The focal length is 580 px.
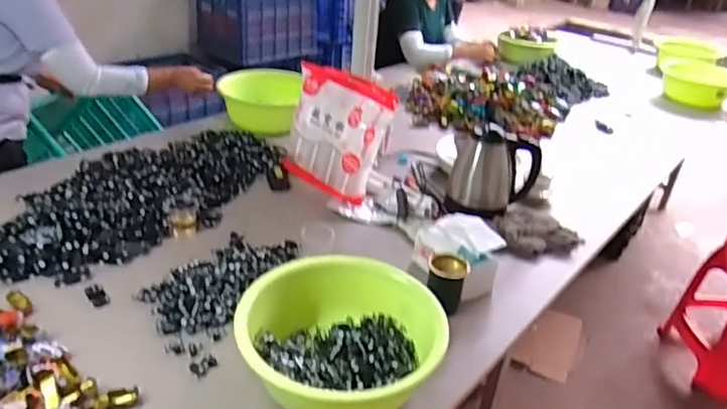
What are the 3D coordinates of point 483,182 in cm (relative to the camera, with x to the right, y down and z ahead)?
(29.2, -5.2, 140.4)

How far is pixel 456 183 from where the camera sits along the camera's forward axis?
4.722 feet

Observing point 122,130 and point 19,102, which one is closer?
point 19,102

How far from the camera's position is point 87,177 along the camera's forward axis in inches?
52.45

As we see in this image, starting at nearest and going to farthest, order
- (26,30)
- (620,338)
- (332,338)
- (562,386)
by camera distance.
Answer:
1. (332,338)
2. (26,30)
3. (562,386)
4. (620,338)

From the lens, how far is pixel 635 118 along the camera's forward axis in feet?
7.563

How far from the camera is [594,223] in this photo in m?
1.506

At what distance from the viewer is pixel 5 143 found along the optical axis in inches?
60.26

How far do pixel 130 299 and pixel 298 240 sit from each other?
35.8 cm

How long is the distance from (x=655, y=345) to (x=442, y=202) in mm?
1272

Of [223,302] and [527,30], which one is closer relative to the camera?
[223,302]

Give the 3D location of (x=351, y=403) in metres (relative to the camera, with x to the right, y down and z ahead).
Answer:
(-0.016, 0.283, 0.824)

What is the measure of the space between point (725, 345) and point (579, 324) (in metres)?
0.493

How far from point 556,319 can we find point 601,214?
2.959 feet

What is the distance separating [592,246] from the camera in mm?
1413

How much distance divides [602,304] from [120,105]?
2081mm

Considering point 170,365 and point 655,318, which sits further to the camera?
point 655,318

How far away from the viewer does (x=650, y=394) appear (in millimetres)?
2006

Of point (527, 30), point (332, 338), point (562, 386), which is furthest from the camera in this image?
point (527, 30)

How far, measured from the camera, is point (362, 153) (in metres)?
1.373

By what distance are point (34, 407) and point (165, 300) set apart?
28.7cm

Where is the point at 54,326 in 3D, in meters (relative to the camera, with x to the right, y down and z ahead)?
(-0.522, 0.207, 0.980)

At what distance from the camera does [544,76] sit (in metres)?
2.368
